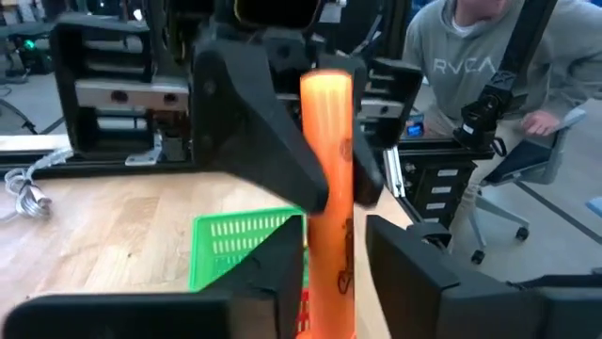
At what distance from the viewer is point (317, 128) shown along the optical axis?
0.099 metres

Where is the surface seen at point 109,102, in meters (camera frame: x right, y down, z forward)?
(-0.083, -0.030, 0.130)

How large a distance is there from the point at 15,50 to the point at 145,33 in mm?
5240

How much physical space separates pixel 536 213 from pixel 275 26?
7.548 feet

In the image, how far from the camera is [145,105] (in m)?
0.135

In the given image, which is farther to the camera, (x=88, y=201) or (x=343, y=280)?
(x=88, y=201)

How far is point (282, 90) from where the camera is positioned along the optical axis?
0.157 m

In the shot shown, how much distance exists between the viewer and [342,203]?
9.9 cm

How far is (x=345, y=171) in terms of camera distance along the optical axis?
0.327 ft

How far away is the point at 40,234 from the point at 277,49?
427mm

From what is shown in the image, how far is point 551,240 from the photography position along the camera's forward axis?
5.504 ft

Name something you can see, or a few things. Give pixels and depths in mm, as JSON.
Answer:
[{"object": "orange marker", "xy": [331, 226], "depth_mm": 99}]

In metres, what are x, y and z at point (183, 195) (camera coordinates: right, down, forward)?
(-0.188, 0.036, 0.478)

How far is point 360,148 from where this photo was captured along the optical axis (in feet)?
0.358

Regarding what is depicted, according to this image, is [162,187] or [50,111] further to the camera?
[50,111]

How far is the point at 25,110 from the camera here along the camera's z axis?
283.5 centimetres

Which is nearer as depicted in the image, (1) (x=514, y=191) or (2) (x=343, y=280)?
(2) (x=343, y=280)

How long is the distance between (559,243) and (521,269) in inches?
15.37
